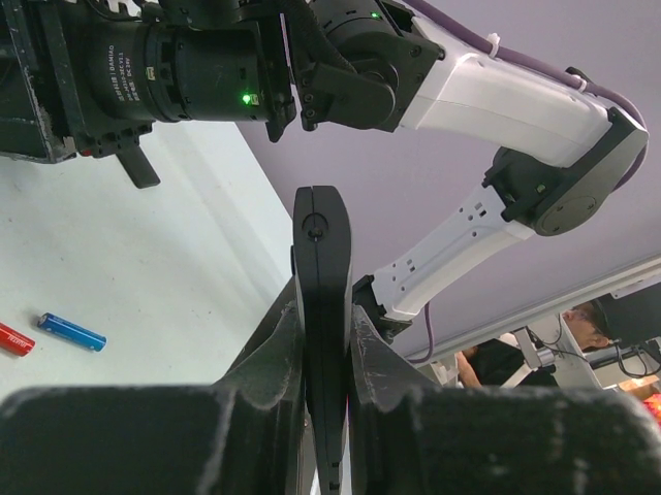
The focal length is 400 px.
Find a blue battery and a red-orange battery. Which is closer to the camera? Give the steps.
Blue battery: pixel (52, 324), depth ≈ 25.9 cm
Red-orange battery: pixel (19, 344), depth ≈ 23.5 cm
Compare the depths: 23.5 < 25.9
Closer: red-orange battery
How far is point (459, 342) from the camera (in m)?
0.862
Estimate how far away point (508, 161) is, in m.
0.402
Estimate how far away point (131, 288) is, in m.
0.340
